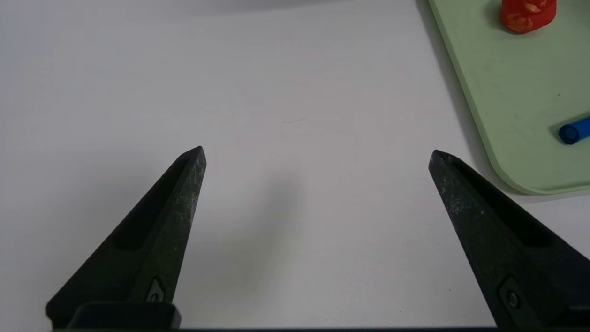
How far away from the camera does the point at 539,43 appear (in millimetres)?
286

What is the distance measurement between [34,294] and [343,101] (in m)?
0.275

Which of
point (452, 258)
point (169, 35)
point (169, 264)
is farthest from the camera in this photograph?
point (169, 35)

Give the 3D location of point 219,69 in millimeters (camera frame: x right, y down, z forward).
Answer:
(-69, -88, 275)

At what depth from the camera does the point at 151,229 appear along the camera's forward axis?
7.9 centimetres

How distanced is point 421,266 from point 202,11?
30.3 cm

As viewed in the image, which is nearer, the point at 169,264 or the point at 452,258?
the point at 169,264

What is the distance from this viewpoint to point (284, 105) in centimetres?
26.3

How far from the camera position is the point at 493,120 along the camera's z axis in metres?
0.257

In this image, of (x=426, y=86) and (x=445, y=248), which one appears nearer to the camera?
(x=445, y=248)

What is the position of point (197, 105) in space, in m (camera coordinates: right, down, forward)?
(-0.085, -0.053, 0.262)

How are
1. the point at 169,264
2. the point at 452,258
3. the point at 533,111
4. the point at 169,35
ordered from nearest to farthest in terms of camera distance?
the point at 169,264 → the point at 452,258 → the point at 533,111 → the point at 169,35

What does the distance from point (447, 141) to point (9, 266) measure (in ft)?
1.147

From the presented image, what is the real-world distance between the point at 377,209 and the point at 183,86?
197 millimetres

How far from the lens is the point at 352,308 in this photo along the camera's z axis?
20.9 cm

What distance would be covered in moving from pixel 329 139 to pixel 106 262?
20.2 centimetres

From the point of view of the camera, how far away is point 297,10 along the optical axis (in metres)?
0.300

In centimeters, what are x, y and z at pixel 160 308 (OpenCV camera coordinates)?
(-2.7, 2.8, 5.9)

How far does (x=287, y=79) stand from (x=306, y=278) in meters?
0.169

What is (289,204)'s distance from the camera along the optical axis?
0.233 m

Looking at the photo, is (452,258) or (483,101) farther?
(483,101)

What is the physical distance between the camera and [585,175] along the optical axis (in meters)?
0.241

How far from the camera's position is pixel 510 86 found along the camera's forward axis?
270 mm
